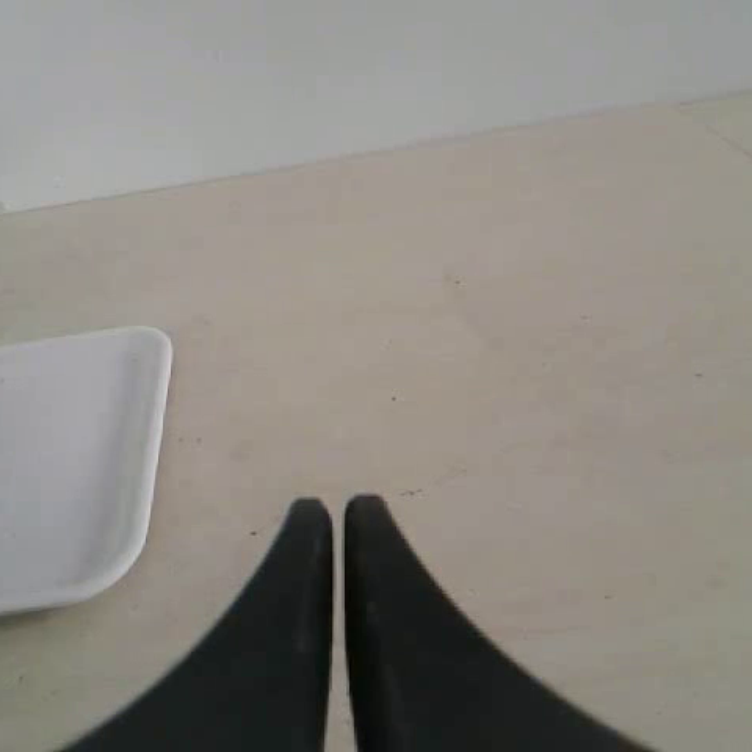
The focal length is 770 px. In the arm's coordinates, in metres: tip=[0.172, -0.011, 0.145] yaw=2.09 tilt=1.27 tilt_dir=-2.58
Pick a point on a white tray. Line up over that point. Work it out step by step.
White tray: at (47, 423)
Spot straight below the gripper: below the picture
Error right in the picture: about -0.176 m
Error up in the picture: about 0.232 m
Picture right, in the arm's axes = (cos(yaw), sin(yaw)) = (cos(2.09), sin(2.09)) = (-0.496, 0.868)
Picture up, in the arm's axes = (-sin(yaw), cos(yaw)) = (-0.868, -0.496)
Move = error right * picture right + error up * picture up = -0.176 * (-0.496, 0.868) + 0.232 * (-0.868, -0.496) = (-0.114, -0.268) m
New position = tip + move = (0.172, -0.011) + (-0.114, -0.268) = (0.058, -0.279) m
Distance to move = sqrt((-0.114)^2 + (-0.268)^2) = 0.291 m
Lined up before the move (within 0.02 m)? 0.291 >= 0.02, so no
